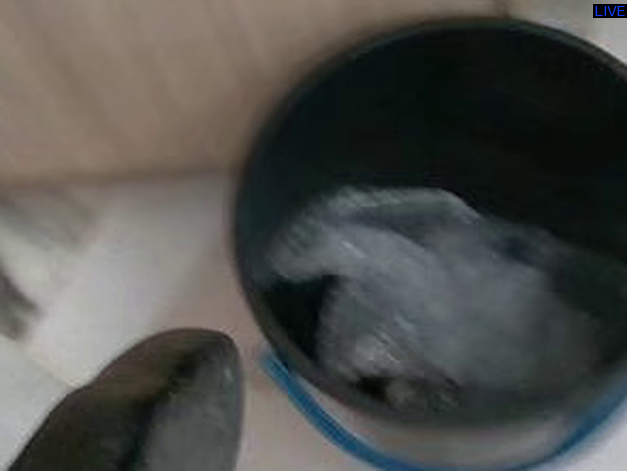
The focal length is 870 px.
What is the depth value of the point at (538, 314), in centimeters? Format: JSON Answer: {"value_cm": 69.8}
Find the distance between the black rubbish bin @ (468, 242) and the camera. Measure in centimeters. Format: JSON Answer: {"value_cm": 71.7}
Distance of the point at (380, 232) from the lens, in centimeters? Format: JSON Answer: {"value_cm": 66.7}
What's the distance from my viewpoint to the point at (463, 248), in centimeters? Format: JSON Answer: {"value_cm": 71.6}
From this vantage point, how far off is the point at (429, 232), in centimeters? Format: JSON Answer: {"value_cm": 69.5}
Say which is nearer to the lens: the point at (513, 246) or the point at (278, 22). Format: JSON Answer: {"value": "point at (278, 22)"}
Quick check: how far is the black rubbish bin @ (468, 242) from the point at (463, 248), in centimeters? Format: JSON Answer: {"value_cm": 0.7}
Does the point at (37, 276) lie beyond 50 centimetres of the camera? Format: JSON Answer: {"value": true}
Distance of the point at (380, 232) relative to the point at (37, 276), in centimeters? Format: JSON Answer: {"value_cm": 37.1}
